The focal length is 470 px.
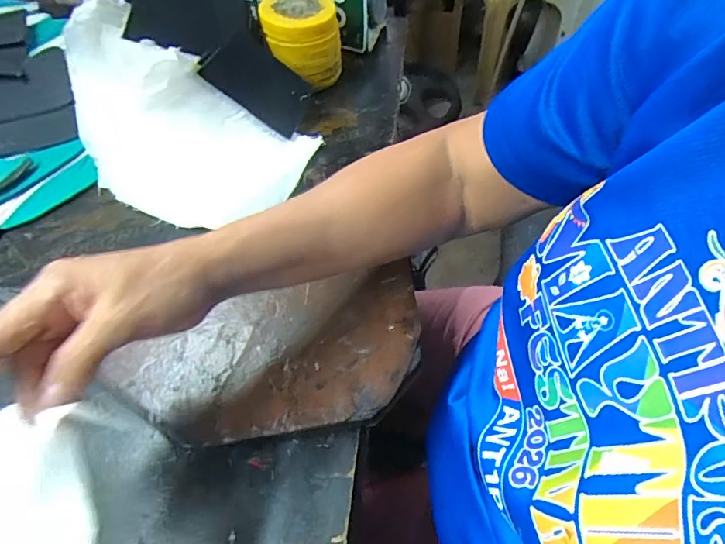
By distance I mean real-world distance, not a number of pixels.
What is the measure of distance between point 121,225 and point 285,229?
26.7 cm

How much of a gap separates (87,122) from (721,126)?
1.833ft

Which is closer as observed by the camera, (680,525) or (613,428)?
(680,525)

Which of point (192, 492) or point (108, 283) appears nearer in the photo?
point (108, 283)

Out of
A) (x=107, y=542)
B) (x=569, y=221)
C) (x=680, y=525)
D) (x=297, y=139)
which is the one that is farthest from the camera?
(x=297, y=139)

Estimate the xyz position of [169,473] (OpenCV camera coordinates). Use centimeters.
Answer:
(-13.8, 14.4, 34.4)

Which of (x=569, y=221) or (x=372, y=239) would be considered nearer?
(x=569, y=221)

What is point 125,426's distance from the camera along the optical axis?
1.194ft

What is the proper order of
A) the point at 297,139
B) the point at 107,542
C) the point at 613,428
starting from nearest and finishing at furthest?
1. the point at 613,428
2. the point at 107,542
3. the point at 297,139

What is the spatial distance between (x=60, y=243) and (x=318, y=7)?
39.4 cm

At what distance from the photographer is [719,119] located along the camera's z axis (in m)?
0.18

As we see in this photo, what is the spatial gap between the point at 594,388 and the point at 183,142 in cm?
48.5

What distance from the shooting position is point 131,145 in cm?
52.8

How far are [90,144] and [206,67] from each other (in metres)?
0.15

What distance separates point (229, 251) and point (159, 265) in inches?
1.69

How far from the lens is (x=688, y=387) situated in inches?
7.45

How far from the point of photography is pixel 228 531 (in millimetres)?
318

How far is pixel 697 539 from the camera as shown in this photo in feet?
0.53

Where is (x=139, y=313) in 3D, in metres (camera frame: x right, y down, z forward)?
(-0.119, 0.022, 0.256)

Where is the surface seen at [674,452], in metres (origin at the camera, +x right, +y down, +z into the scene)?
(0.127, 0.073, 0.189)

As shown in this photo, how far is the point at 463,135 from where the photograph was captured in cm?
35.4

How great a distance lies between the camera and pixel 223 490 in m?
0.34

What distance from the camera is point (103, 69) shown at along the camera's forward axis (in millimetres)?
492
